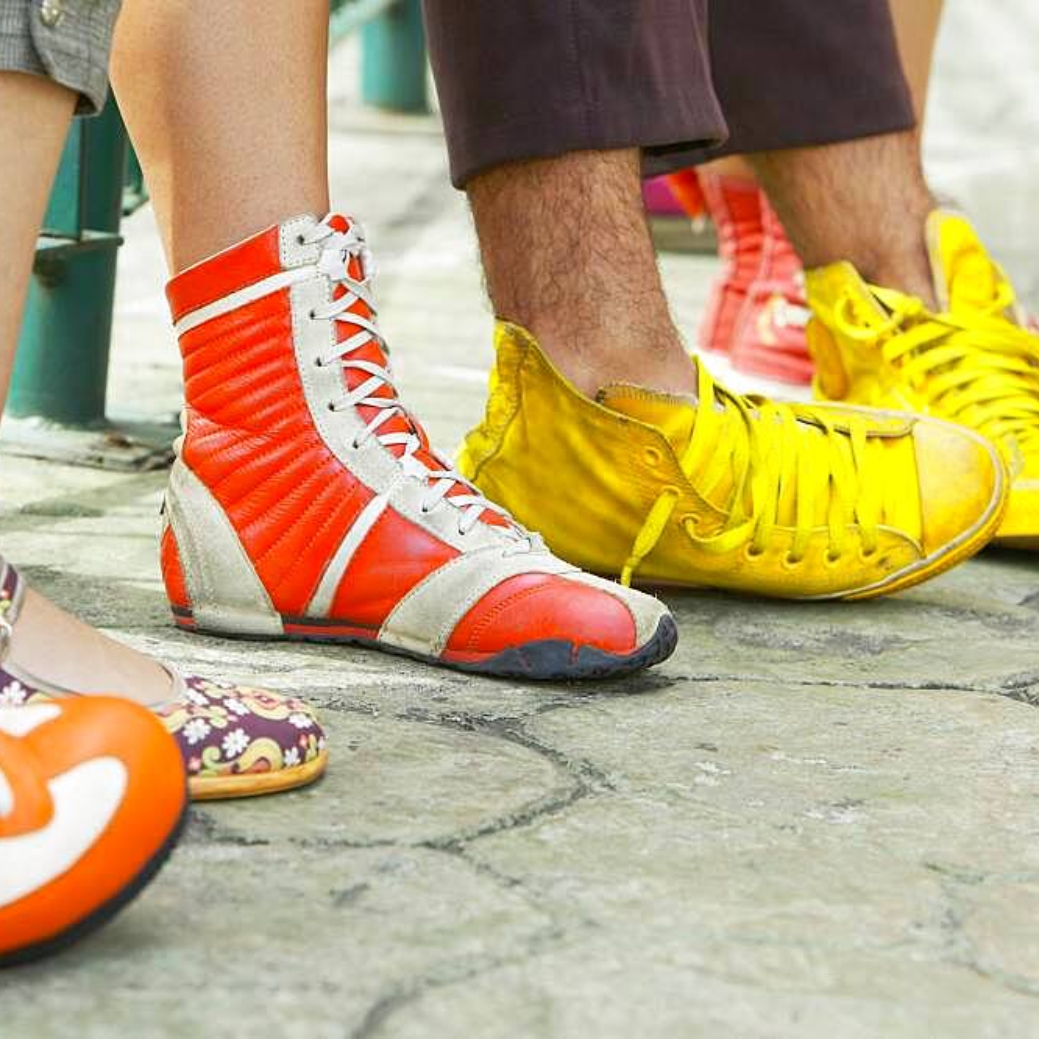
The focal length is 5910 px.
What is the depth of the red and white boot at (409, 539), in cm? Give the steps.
Edges: (260, 232), (622, 676)
Real size parallel to the image plane ≈ 24.7 cm
Size in pixels = √((622 − 260)² + (676 − 232)²) = 573 px
Depth = focal length × real size ÷ size in pixels = 5910 × 24.7 ÷ 573 = 254.8 cm
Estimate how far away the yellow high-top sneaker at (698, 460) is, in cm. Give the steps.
Edges: (468, 432), (983, 546)
Real size parallel to the image plane ≈ 24.2 cm
Size in pixels = √((983 − 468)² + (546 − 432)²) = 527 px
Depth = focal length × real size ÷ size in pixels = 5910 × 24.2 ÷ 527 = 271.4 cm
